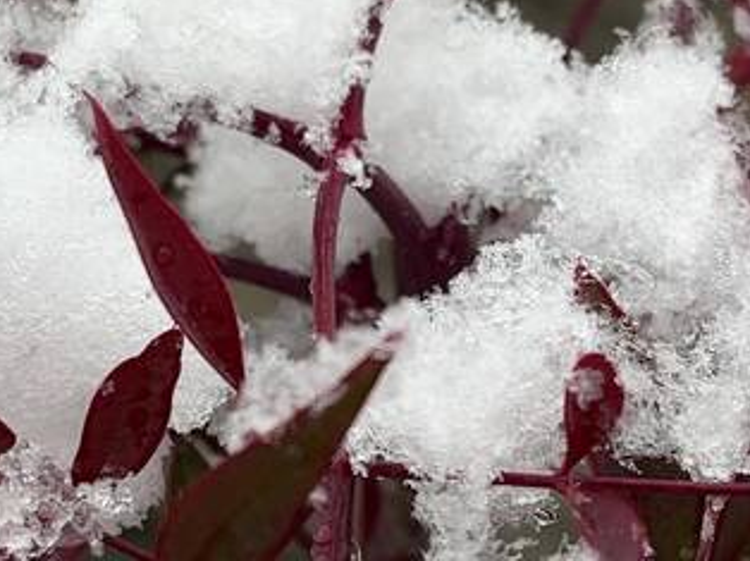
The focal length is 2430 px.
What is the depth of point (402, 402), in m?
0.288
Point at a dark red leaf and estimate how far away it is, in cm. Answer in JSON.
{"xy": [173, 256], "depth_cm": 27.1}
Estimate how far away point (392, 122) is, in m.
0.351
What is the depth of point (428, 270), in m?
0.334
